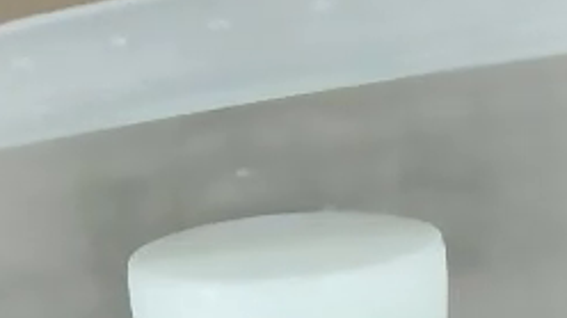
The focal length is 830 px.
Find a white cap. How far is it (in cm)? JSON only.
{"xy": [277, 296], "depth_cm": 11.9}
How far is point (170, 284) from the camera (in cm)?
12.5
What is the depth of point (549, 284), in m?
0.17
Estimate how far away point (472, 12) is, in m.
0.08
